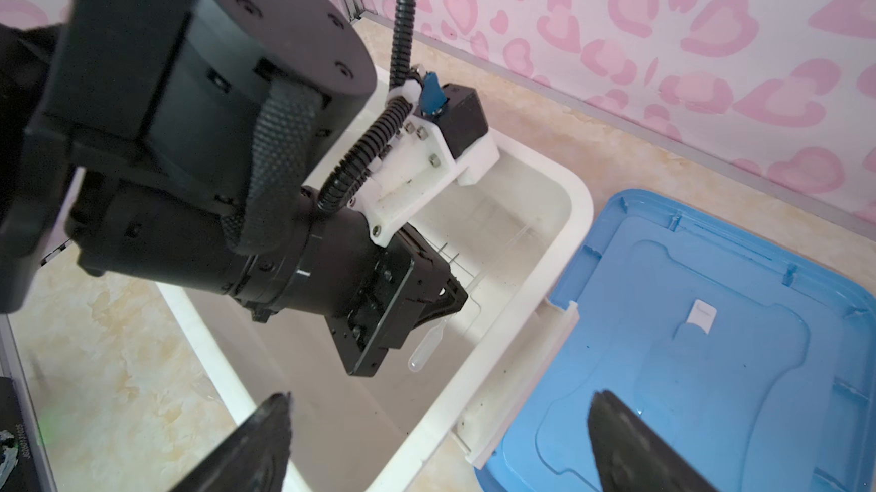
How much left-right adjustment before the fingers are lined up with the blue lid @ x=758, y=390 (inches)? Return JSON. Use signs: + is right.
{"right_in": 10.9}

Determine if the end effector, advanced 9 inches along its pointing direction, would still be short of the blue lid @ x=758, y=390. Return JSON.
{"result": false}

